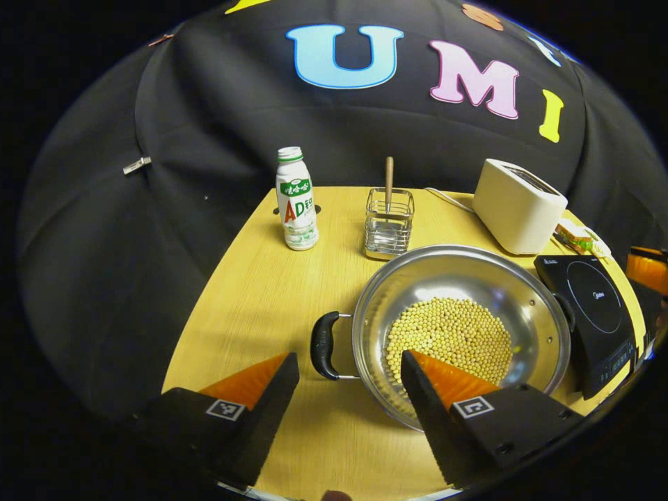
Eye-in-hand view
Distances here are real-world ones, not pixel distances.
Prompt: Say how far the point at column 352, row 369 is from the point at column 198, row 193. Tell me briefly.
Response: 70.5 centimeters

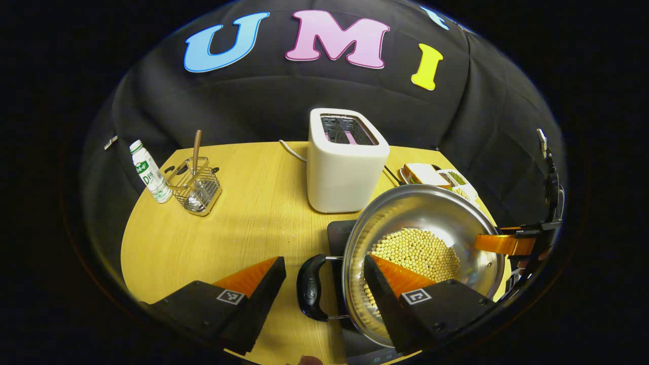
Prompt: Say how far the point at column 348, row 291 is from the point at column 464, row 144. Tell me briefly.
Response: 97.6 centimeters

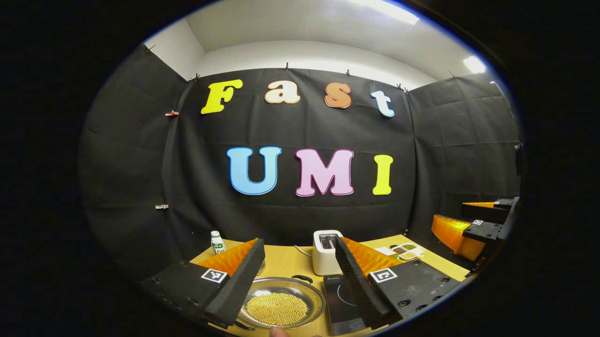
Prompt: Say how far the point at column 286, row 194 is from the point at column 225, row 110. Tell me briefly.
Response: 75.3 centimeters

